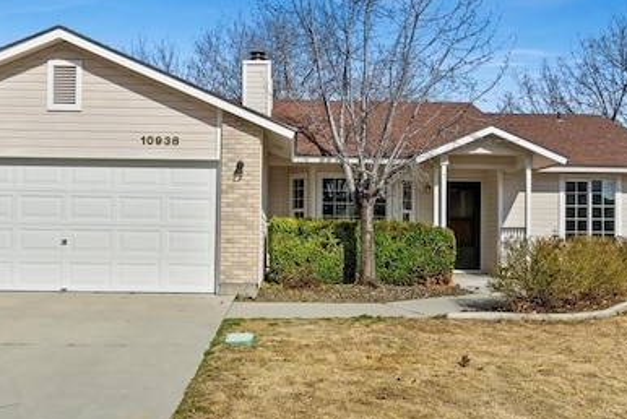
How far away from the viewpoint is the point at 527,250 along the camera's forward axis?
989 centimetres

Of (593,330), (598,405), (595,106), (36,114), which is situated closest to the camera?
(598,405)

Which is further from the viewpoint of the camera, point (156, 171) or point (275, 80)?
point (275, 80)

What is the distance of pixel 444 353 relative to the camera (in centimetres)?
699

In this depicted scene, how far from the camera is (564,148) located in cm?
1652

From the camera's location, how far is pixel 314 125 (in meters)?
15.1

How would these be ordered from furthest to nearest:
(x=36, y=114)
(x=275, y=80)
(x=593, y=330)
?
(x=275, y=80)
(x=36, y=114)
(x=593, y=330)

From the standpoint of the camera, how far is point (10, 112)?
1117 centimetres

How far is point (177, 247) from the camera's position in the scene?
37.1ft

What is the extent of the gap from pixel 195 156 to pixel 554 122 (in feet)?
39.8

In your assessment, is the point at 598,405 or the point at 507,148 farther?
the point at 507,148

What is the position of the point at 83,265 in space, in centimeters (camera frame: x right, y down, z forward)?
(-432, 105, 1121)

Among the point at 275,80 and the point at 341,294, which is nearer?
the point at 341,294

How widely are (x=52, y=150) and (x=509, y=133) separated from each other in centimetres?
981

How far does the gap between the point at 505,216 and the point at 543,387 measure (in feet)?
34.8

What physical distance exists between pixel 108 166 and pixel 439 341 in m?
7.08

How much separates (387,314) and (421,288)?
2964 mm

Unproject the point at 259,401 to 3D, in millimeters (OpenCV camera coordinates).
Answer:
(-477, 1684, 5213)

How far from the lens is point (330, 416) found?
4884mm

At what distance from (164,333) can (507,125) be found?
1344 centimetres

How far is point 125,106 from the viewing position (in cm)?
1130

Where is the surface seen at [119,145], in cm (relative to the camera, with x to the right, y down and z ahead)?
(-363, -120, 1124)

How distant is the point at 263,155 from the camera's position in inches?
506
